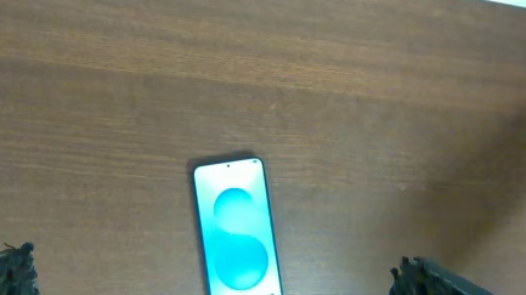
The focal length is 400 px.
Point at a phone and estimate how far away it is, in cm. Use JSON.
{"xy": [228, 182], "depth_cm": 39.7}
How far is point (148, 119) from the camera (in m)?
0.40
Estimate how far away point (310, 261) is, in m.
0.42
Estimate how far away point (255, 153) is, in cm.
42.0
